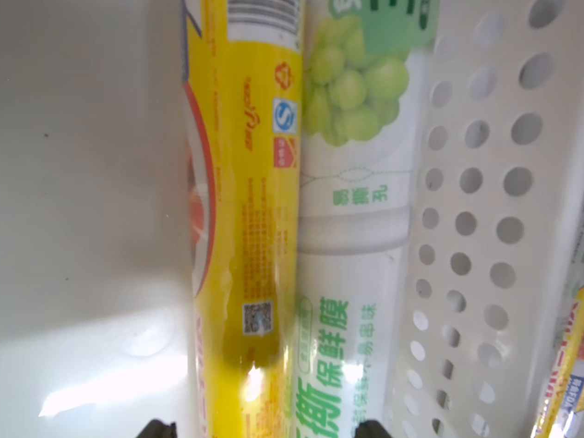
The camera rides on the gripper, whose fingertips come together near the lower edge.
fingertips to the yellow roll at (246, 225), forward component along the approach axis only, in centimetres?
Still 3.0 centimetres.
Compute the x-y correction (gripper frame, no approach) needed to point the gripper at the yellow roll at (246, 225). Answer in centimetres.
It's 0.6 centimetres left and 5.3 centimetres up.
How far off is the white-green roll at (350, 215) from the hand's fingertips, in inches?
I'd put it at 2.9 inches.
